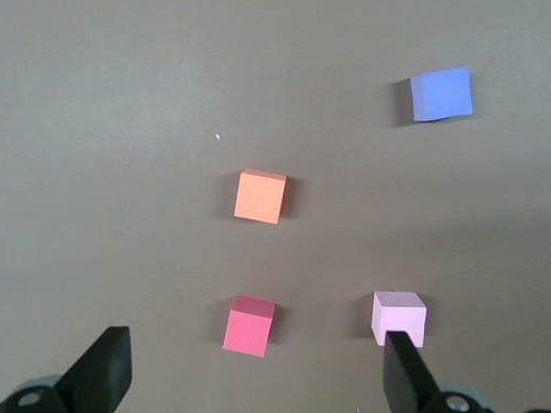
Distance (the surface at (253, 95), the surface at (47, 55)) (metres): 0.304
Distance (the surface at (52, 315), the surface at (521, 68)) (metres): 0.791
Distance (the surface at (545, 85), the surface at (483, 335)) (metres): 0.381
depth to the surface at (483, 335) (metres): 0.657
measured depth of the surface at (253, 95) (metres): 0.615
